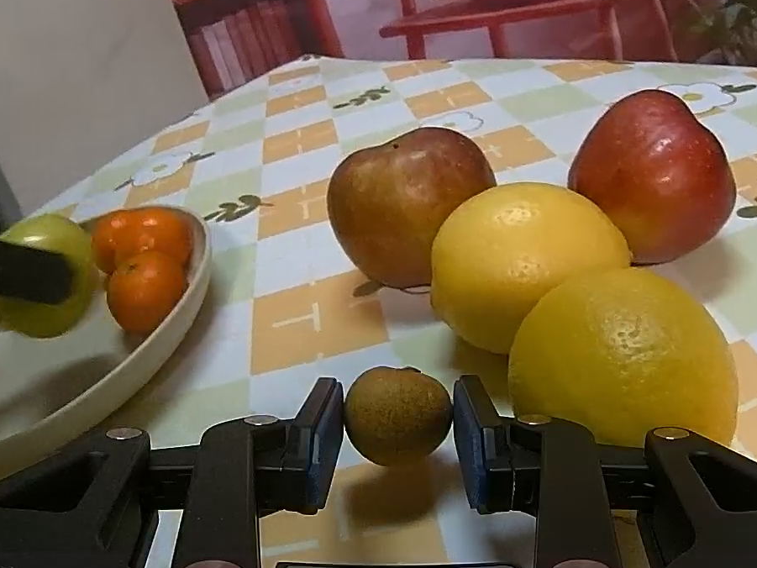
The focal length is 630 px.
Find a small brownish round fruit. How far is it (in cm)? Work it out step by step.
Position in the image: (398, 415)
Opposite edges: (397, 368), (397, 465)
Apparent size = 465 - 368 = 97 px
Actual size ≈ 2.2 cm
Depth = focal length · actual size / apparent size = 630 · 2.2 / 97 = 14.3 cm
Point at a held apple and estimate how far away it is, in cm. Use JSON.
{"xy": [74, 244], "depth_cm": 21.9}
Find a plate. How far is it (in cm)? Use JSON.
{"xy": [33, 398], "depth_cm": 24.6}
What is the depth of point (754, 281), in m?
0.20
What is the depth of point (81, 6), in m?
1.06
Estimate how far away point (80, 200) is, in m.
0.48
